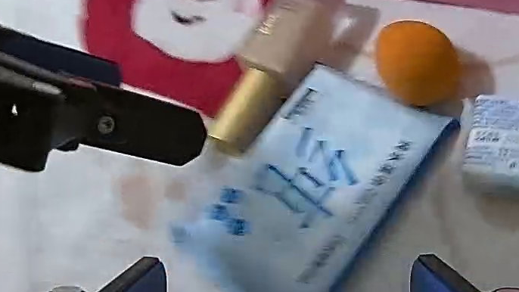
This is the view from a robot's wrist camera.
- In a copy of this image mirrored top-to-bottom, is the orange sponge at column 416, row 58 to the left or right of the blue tissue pack at column 282, row 222?
- right
- If someone pokes the left side of the orange sponge at column 416, row 58 from the camera's perspective, does it slide closer or farther with respect to the blue tissue pack at column 282, row 222?
- farther
- Rejecting the object shown lower in the frame, which of the orange sponge at column 416, row 58 or the blue tissue pack at column 282, row 222 would be chosen?
- the orange sponge
- Printing this photo line by line beginning at the top, would the orange sponge at column 416, row 58 start printing later than the blue tissue pack at column 282, row 222?
- no
